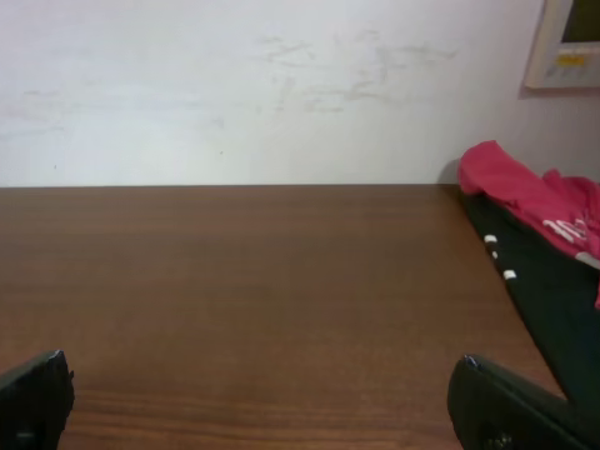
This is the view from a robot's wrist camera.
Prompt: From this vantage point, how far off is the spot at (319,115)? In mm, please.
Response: Approx. 591 millimeters.

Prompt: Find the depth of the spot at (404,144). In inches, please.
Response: Approx. 24.3 inches.

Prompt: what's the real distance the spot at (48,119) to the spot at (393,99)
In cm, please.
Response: Approx. 50.7 centimeters.

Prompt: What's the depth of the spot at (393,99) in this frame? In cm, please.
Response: Approx. 58.6 centimeters.

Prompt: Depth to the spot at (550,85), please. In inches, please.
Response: Approx. 22.9 inches.

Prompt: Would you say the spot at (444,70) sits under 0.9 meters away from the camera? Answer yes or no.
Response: Yes.

